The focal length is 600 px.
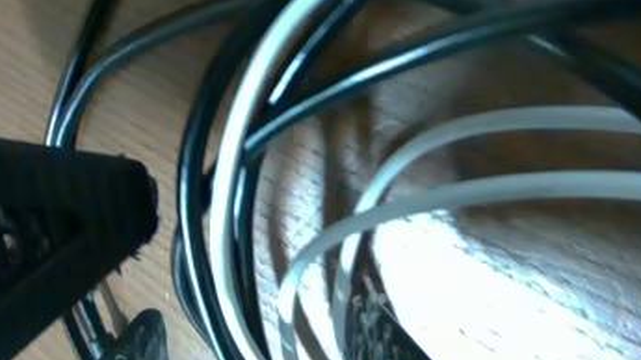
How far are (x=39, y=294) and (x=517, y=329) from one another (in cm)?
8.5

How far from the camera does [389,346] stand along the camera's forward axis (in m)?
0.08

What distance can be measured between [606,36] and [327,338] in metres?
0.08

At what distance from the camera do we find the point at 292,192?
0.13m

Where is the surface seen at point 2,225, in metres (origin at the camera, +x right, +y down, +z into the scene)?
(-0.054, 0.008, 0.096)

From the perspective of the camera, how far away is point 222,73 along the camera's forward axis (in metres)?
0.12

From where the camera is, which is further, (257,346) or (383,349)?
(257,346)

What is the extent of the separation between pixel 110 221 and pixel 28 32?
0.09 meters

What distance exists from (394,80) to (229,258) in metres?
0.05

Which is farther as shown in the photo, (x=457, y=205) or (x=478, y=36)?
(x=457, y=205)

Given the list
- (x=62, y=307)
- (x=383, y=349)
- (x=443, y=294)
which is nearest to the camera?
(x=383, y=349)

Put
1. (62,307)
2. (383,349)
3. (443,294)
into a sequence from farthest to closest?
(443,294) > (62,307) > (383,349)

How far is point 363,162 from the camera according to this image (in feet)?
0.40

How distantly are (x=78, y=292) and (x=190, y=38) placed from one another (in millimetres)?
62

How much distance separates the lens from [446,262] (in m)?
0.12

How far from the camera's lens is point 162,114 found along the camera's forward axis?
144mm

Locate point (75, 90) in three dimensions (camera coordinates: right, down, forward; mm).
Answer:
(-65, -24, 153)

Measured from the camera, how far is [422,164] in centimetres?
11.6

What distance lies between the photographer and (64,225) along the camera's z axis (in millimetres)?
102

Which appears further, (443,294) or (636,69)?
(443,294)

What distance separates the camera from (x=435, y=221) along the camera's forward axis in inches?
4.64

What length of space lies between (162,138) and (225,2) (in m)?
0.04

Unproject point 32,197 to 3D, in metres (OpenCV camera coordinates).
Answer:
(-0.048, 0.003, 0.095)
